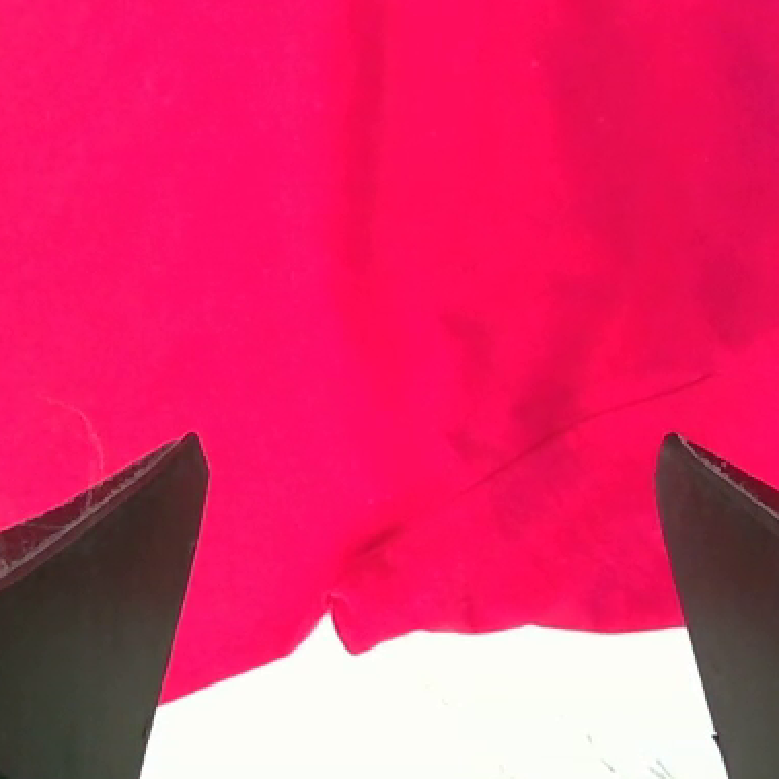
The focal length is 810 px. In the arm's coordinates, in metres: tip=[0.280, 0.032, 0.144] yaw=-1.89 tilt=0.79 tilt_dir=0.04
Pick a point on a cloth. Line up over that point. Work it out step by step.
Cloth: pixel (434, 179)
Going straight down, the gripper lands at: (561, 357)
Error right in the image ≈ -0.043 m
Error up in the image ≈ 0.060 m
Image right, in the arm's axes = (cos(yaw), sin(yaw)) = (cos(-1.89), sin(-1.89)) = (-0.314, -0.949)
Image up, in the arm's axes = (-sin(yaw), cos(yaw)) = (0.949, -0.314)
Move = error right · image right + error up · image up = -0.043 · (-0.314, -0.949) + 0.060 · (0.949, -0.314) = (0.070, 0.022) m
Goal = tip + move = (0.280, 0.032) + (0.070, 0.022) = (0.350, 0.054) m
Distance to move = √(0.070² + 0.022²) = 0.073 m
Lined up before moving (within 0.02 m)? 0.073 ≥ 0.02, so no
